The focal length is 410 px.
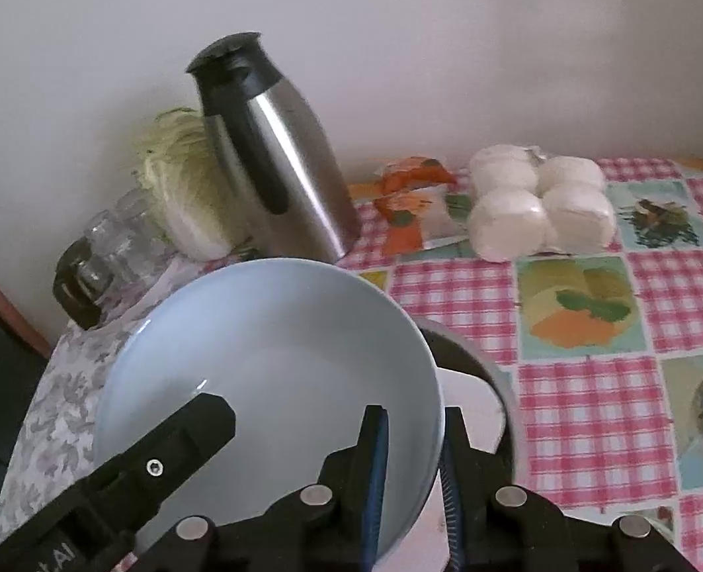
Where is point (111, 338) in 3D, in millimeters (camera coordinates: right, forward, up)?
(-375, 547, -74)

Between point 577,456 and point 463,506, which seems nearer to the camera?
point 463,506

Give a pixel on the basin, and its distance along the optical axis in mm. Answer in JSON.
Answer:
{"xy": [495, 380], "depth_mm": 247}

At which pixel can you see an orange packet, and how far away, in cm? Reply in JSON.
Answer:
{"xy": [410, 195], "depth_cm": 44.4}

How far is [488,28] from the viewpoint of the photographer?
1.317 feet

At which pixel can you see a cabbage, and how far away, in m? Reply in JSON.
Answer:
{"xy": [181, 189], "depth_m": 0.448}

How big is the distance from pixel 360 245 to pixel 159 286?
318 millimetres

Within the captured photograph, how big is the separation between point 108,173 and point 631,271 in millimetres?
862

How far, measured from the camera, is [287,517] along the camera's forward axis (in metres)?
0.07

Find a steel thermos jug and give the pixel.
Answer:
(274, 161)

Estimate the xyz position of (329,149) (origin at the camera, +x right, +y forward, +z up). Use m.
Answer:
(-0.027, 0.430, 0.149)

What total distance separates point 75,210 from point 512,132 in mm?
904

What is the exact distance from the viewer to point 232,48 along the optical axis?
0.32 metres

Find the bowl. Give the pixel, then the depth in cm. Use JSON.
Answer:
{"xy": [268, 359], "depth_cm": 15.5}

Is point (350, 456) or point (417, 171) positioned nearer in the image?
point (350, 456)

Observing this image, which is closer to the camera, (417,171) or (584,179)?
(584,179)

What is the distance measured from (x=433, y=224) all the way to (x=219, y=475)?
33.7cm

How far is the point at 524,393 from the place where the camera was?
29.4cm

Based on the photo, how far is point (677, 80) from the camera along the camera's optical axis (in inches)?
14.00

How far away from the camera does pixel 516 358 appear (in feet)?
1.04

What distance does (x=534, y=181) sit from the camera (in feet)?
1.21

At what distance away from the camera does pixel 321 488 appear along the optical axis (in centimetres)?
7.8
